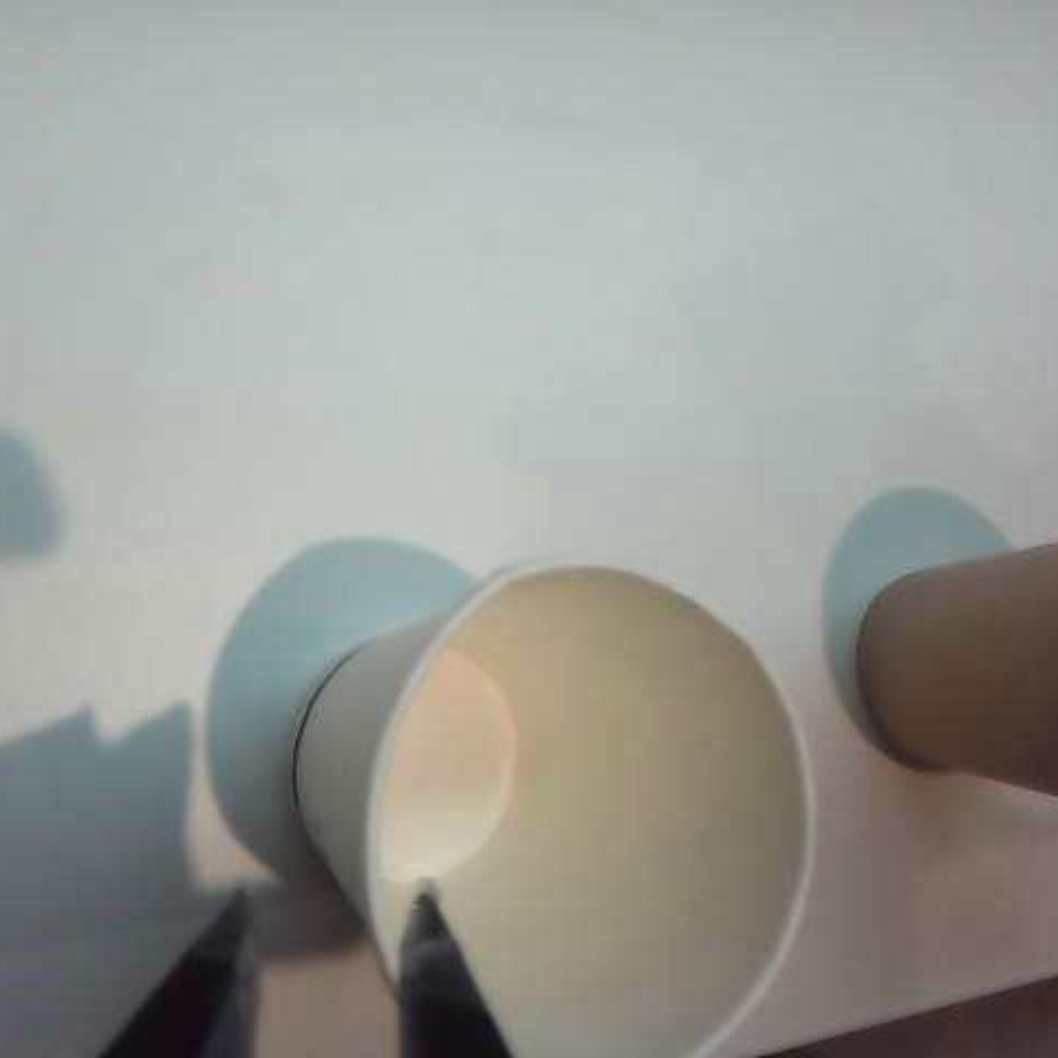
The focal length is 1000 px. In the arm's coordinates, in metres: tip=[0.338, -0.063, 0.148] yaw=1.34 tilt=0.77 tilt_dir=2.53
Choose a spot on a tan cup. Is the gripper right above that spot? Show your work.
Tan cup: at (988, 660)
Going straight down, the gripper lands at: (187, 819)
Error right in the image ≈ 0.167 m
Error up in the image ≈ 0.037 m
Image right, in the arm's axes = (cos(yaw), sin(yaw)) = (cos(1.34), sin(1.34)) = (0.229, 0.973)
Image up, in the arm's axes = (-sin(yaw), cos(yaw)) = (-0.973, 0.229)
Move = error right × image right + error up × image up = 0.167 × (0.229, 0.973) + 0.037 × (-0.973, 0.229) = (0.002, 0.171) m
Target = tip + move = (0.338, -0.063) + (0.002, 0.171) = (0.340, 0.108) m
Distance to move = √(0.002² + 0.171²) = 0.171 m
Lined up (within 0.02 m)? 0.171 ≥ 0.02, so no
